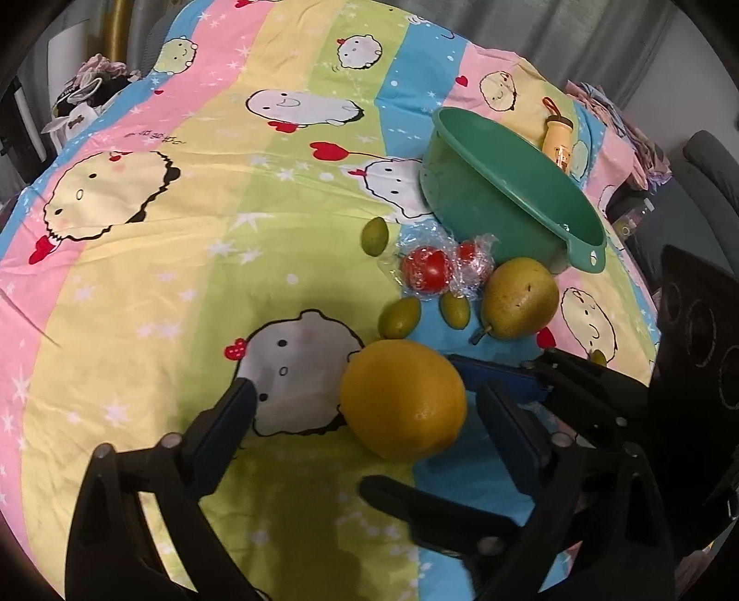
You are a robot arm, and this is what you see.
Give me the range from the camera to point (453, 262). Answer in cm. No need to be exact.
Close to 18cm.
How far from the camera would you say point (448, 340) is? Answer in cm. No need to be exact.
About 18cm.
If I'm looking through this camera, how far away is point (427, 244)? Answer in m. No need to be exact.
Approximately 0.19m.
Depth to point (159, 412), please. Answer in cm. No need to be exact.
10cm, roughly.
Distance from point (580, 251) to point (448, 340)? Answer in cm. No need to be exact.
It comes to 12cm.
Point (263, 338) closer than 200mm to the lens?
Yes.
